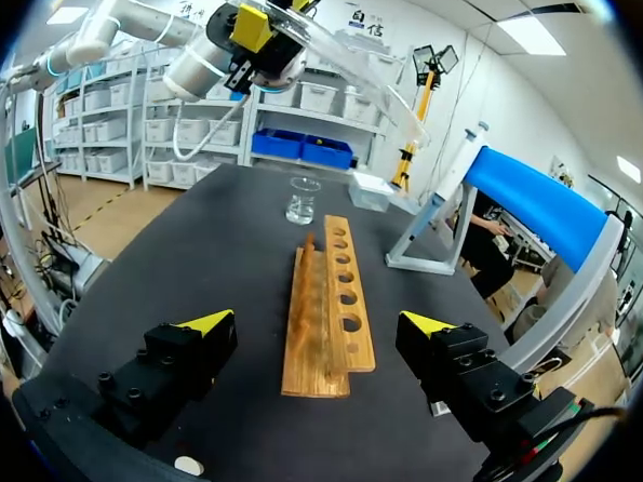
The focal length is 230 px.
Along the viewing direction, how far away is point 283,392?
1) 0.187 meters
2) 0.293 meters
1
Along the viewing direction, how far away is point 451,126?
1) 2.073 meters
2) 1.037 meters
1
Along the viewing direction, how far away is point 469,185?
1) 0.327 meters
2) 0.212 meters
1
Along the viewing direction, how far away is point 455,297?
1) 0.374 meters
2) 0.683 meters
1
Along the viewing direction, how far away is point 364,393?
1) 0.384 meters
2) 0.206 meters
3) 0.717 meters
2
